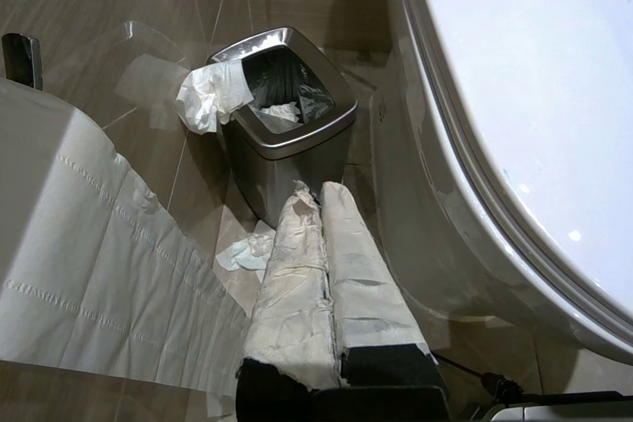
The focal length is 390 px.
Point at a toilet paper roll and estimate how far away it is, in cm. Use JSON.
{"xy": [12, 238], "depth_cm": 13.8}
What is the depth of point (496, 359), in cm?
67.5
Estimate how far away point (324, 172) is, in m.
0.629
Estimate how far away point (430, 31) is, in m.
0.410
